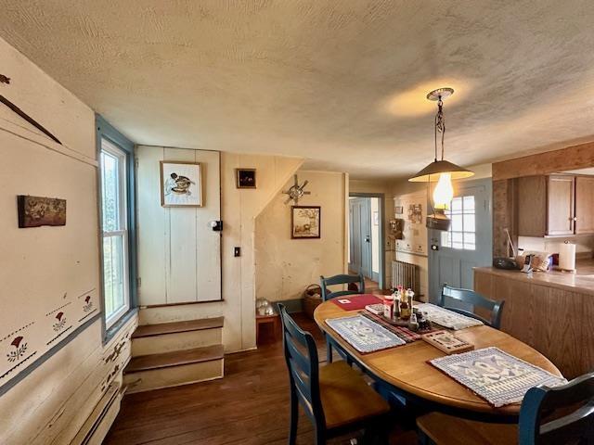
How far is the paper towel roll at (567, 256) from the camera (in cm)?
283.4
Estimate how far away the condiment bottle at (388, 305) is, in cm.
174.5
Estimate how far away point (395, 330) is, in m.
1.528
